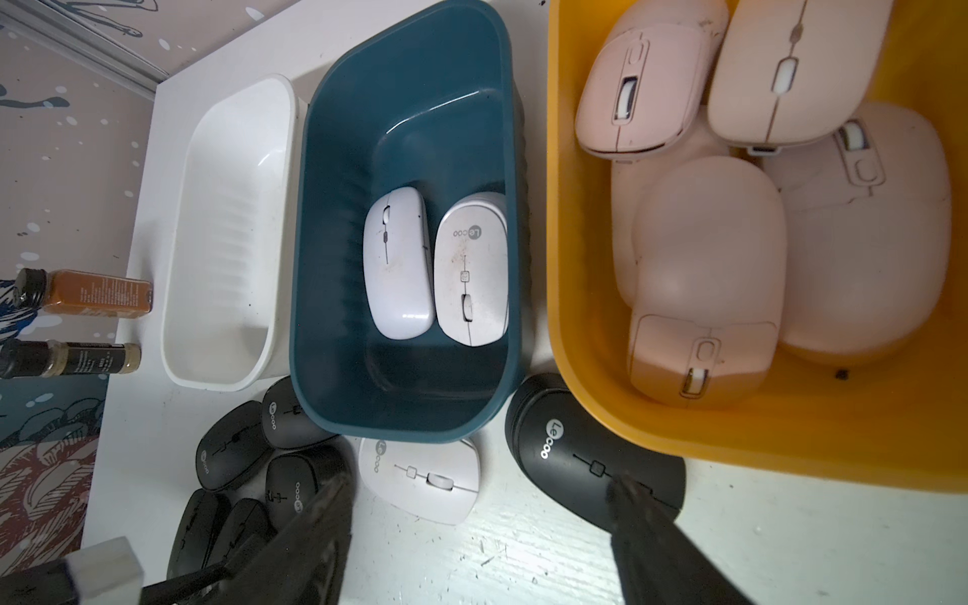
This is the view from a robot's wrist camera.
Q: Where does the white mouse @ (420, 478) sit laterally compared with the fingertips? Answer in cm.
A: The sideways correction needed to align the end effector with the white mouse @ (420, 478) is 4.0 cm left.
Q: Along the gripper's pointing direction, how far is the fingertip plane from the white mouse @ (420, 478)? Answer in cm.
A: The approach depth from the fingertips to the white mouse @ (420, 478) is about 8.5 cm.
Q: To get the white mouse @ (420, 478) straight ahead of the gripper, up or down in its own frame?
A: To aim directly at the white mouse @ (420, 478), the end effector must shift, in its own frame, down.
